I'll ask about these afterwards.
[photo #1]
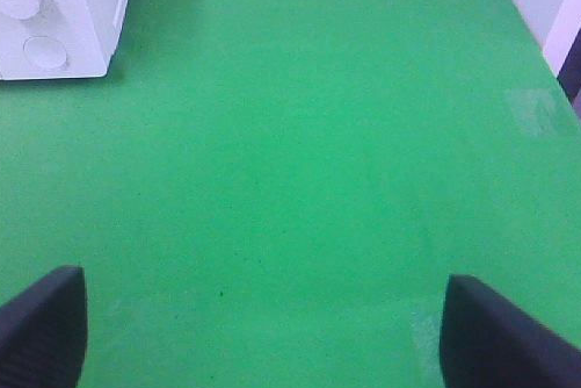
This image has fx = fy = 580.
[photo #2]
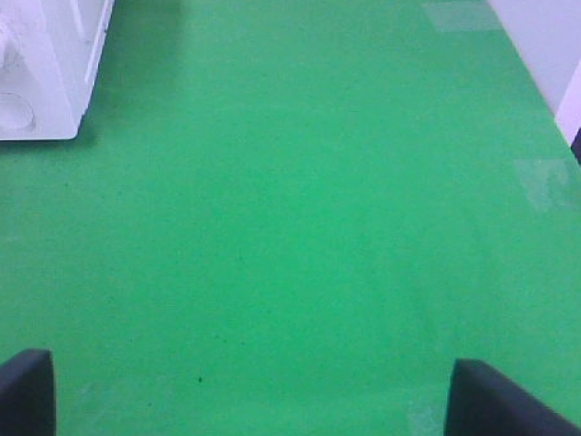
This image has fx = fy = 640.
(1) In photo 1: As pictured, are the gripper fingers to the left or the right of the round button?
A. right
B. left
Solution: A
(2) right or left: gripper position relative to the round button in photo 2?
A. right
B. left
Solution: A
